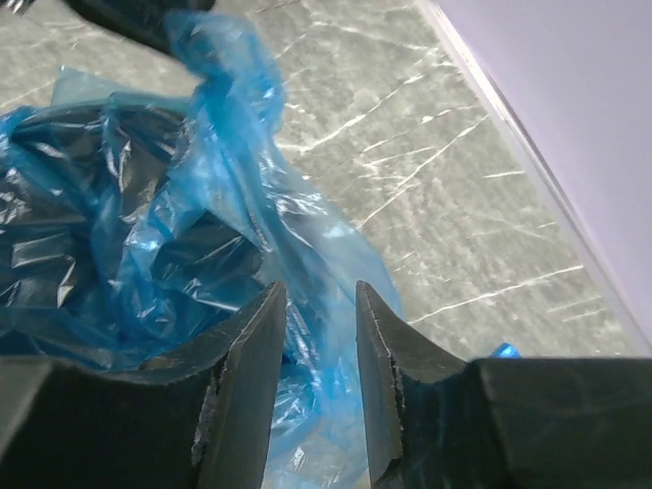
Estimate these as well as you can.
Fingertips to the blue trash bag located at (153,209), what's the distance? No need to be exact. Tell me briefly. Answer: 3 inches away.
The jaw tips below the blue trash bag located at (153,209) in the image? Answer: Yes.
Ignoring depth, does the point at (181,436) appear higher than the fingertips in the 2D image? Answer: No.
